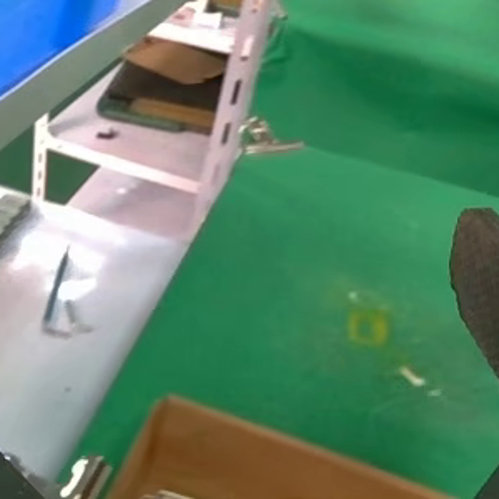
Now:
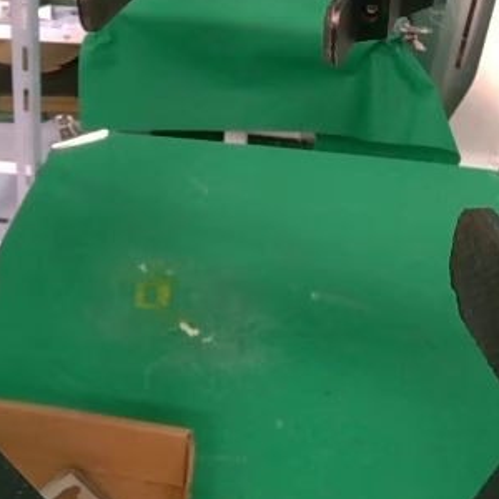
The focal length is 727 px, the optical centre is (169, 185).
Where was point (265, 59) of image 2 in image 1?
[445, 104]
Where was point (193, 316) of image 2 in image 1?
[416, 363]
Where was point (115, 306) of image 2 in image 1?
[326, 333]
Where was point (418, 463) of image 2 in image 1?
out of view
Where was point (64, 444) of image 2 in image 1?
[293, 483]
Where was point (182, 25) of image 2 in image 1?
[362, 54]
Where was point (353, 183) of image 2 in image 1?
out of view
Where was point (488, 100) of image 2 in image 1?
out of view
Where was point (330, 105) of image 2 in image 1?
out of view
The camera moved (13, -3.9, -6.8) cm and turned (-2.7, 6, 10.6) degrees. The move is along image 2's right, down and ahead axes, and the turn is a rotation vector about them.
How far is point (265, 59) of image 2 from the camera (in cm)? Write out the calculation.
In image 1: (445, 104)
Lens distortion: small
Corrected for the turn = (445, 104) rotated by (2.7, -6, -10.6) degrees = (341, 31)
Parallax in x = 341 - 265 = 76 px
Pixels from centre = 341 - 169 = 172 px
Depth = (focal length * move right - pixels from centre * move ahead) / parallax = (727 * 13 - 172 * (-6.8)) / 76 = (9451 - (-1169.6)) / 76 = 10620.6 / 76 = 139.7 cm
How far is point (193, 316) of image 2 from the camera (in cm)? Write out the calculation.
In image 1: (416, 363)
Lens distortion: small
Corrected for the turn = (416, 363) rotated by (2.7, -6, -10.6) degrees = (356, 283)
Parallax in x = 356 - 193 = 163 px
Pixels from centre = 356 - 169 = 187 px
Depth = (focal length * move right - pixels from centre * move ahead) / parallax = (727 * 13 - 187 * (-6.8)) / 163 = (9451 - (-1271.6)) / 163 = 10722.6 / 163 = 65.8 cm
